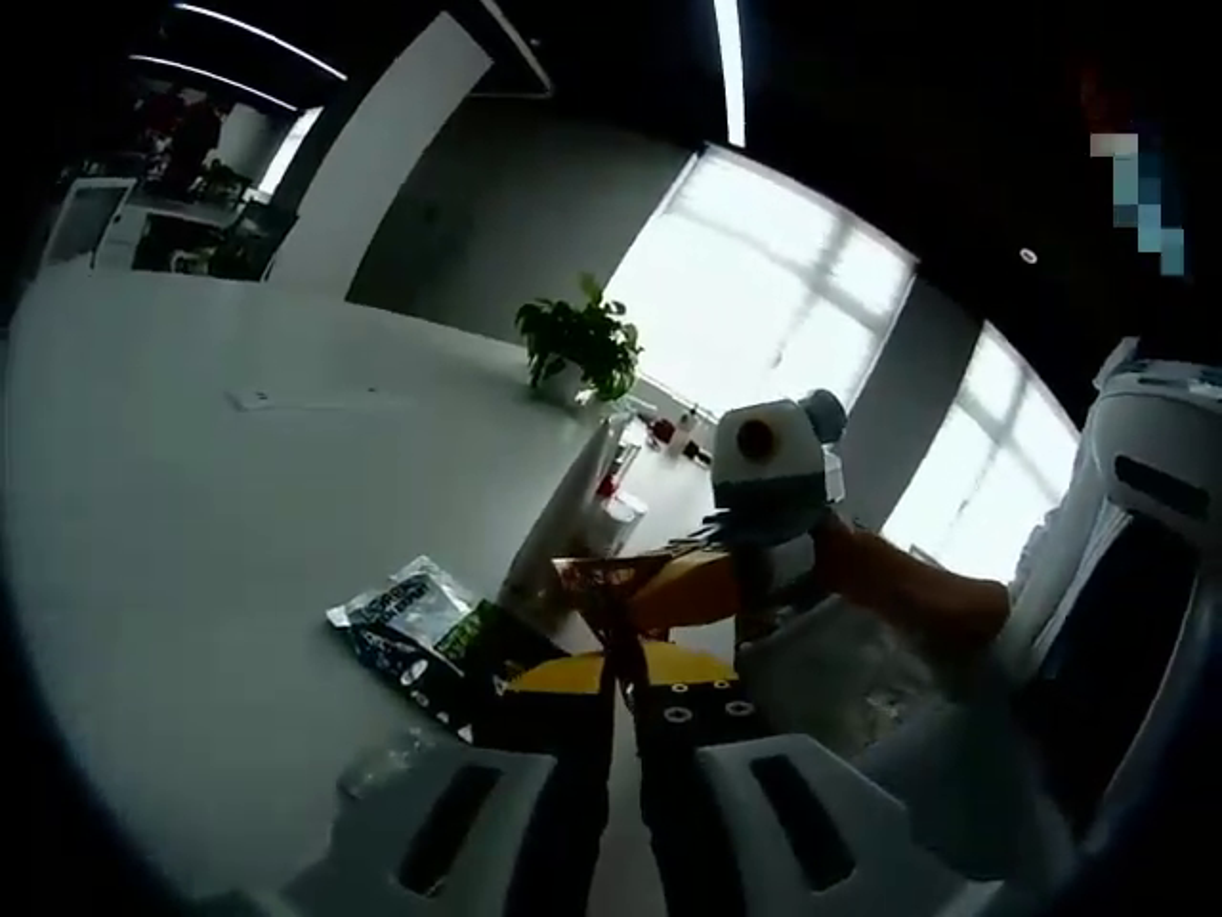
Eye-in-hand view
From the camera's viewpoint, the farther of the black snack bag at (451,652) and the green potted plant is the green potted plant.
